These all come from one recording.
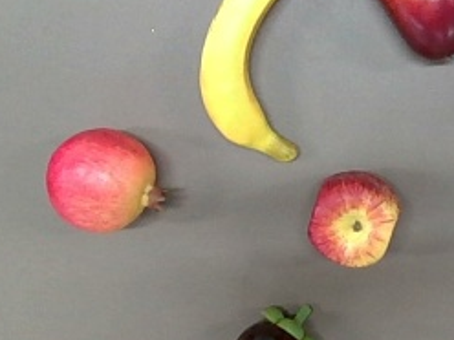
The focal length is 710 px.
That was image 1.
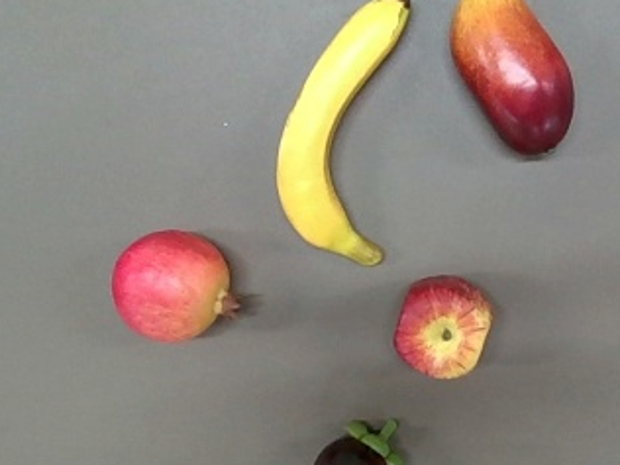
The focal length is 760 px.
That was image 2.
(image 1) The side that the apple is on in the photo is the right.
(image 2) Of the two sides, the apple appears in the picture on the right.
